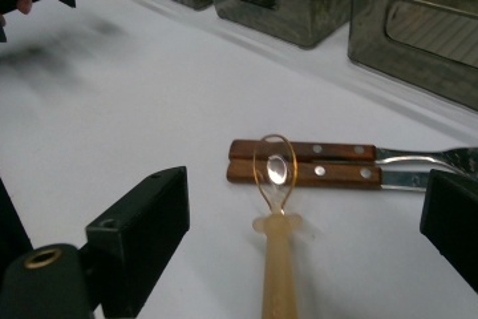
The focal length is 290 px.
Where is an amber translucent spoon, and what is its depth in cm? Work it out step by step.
Pixel: (275, 165)
Edges: (254, 226), (296, 226)
Span in pixels = 296 - 254 = 42 px
Physical span ≈ 2.5 cm
Depth = focal length * physical span / span in pixels = 290 * 2.5 / 42 = 17.3 cm
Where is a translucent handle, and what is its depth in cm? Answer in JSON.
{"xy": [276, 225], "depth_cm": 16.3}
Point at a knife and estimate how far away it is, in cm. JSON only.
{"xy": [357, 176], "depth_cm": 17.4}
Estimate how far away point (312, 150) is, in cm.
19.1
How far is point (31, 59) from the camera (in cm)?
35.9
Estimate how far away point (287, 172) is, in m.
0.182
